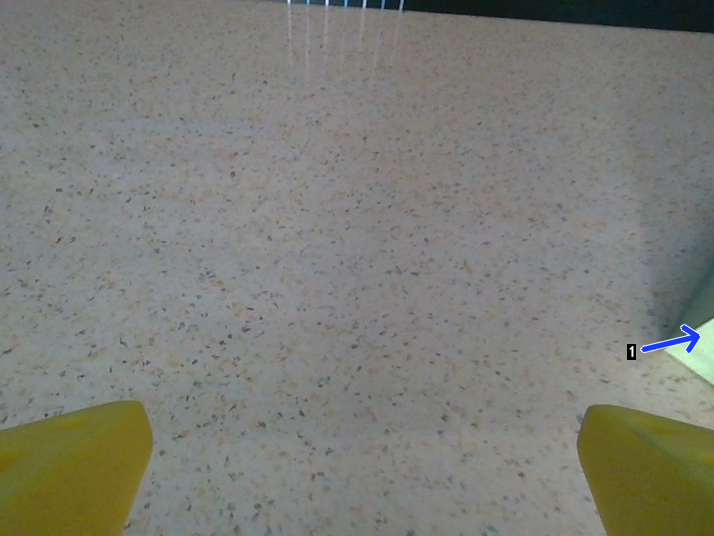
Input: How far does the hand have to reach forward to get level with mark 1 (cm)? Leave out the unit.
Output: 10.5
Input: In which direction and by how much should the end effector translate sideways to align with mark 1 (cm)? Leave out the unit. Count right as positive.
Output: 16.1
